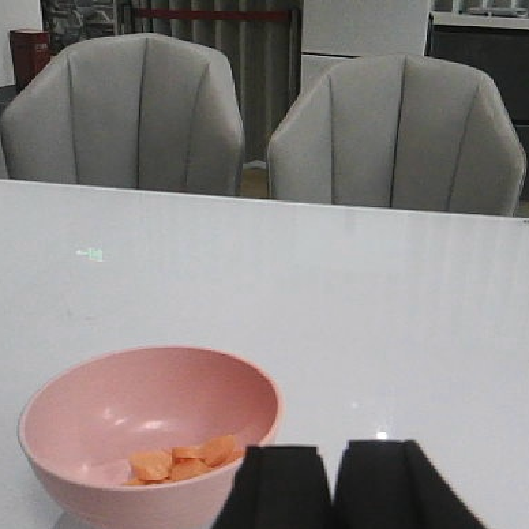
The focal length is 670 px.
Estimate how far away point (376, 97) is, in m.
1.315
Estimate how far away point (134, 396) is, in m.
0.418
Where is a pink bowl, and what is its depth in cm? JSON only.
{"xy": [143, 398], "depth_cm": 42.0}
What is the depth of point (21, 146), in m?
1.311
